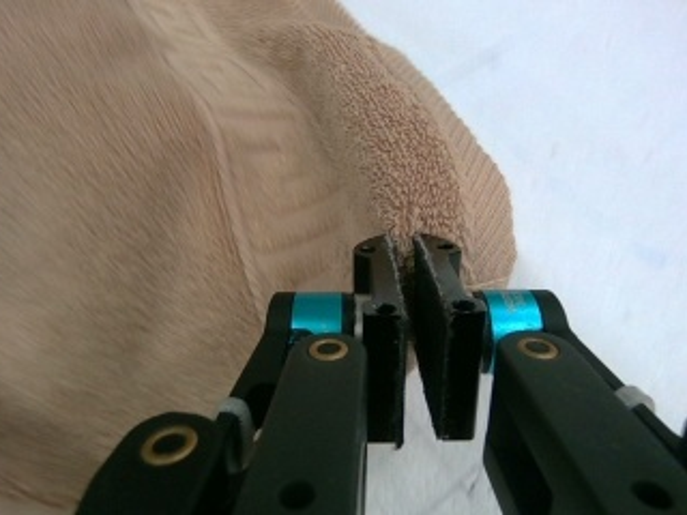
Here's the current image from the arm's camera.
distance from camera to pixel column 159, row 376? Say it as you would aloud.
sixteen centimetres
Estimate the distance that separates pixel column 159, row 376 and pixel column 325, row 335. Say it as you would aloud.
ten centimetres
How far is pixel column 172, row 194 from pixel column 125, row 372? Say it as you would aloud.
six centimetres
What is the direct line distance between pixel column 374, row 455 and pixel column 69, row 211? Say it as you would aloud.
fourteen centimetres
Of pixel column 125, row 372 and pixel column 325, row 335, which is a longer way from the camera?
pixel column 125, row 372
